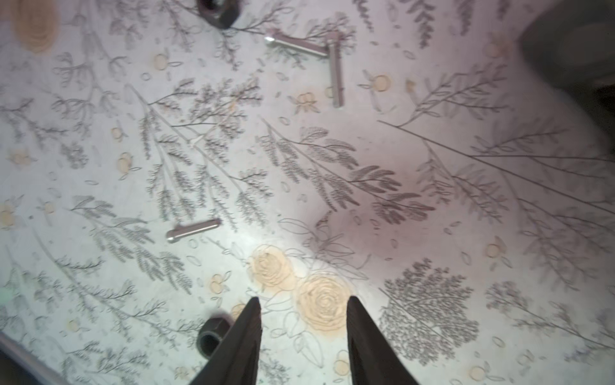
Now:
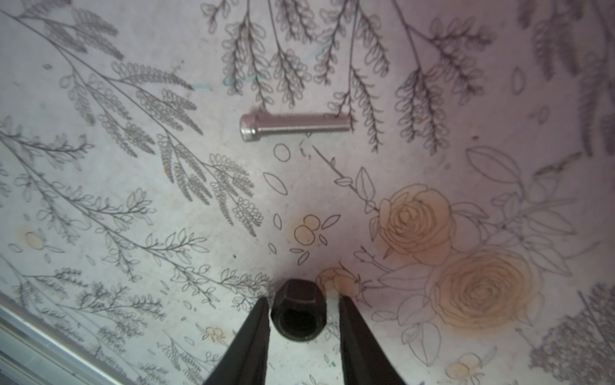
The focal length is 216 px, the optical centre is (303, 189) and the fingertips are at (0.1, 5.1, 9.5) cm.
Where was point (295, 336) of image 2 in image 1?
[208, 356]
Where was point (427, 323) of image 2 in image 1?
[305, 332]
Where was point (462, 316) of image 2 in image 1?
[323, 322]
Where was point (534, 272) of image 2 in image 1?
[347, 281]
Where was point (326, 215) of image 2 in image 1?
[224, 272]
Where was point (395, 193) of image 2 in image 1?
[253, 252]
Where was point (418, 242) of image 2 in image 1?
[276, 277]
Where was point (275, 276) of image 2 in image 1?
[207, 319]
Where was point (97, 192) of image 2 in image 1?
[107, 286]
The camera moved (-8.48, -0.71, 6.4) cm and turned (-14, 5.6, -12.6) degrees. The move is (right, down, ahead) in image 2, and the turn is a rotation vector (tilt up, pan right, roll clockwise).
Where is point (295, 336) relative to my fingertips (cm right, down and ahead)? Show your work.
In image 1: (208, 356)
Lens distortion: small
With the camera's turn undone = (208, 356) rotated by (14, -5.6, 12.6) degrees = (170, 267)
Shift in x = 170 − 295 = -125 px
Pixels from centre = 170 − 303 = -133 px
Depth = (focal length × move right − pixels from centre × move ahead) / shift = (216 × (-8.48) − (-133) × 6.4) / (-125) = (-1831.68 − (-851.2)) / (-125) = -980.48 / (-125) = 7.8 cm
Right of the camera ≈ -0.3 cm
Down from the camera ≈ 5.0 cm
From the fingertips = (right, down, depth) − fingertips = (-0.3, 5.0, 7.8) − (0.1, 5.1, 9.5) = (-0.4, -0.1, -1.7) cm
Between the fingers? yes
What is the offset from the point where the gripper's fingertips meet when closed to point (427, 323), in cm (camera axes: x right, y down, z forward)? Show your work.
In image 1: (305, 332)
Lens distortion: small
With the camera's turn undone = (305, 332) rotated by (14, -5.6, 12.6) degrees = (262, 262)
Shift in x = 262 − 427 = -165 px
Pixels from centre = 262 − 303 = -41 px
Depth = (focal length × move right − pixels from centre × move ahead) / shift = (216 × (-8.48) − (-41) × 6.4) / (-165) = (-1831.68 − (-262.4)) / (-165) = -1569.28 / (-165) = 9.5 cm
Right of the camera ≈ 5.5 cm
Down from the camera ≈ 5.5 cm
From the fingertips = (right, down, depth) − fingertips = (5.5, 5.5, 9.5) − (0.1, 5.1, 9.5) = (5.4, 0.4, 0.0) cm
Between the fingers? no
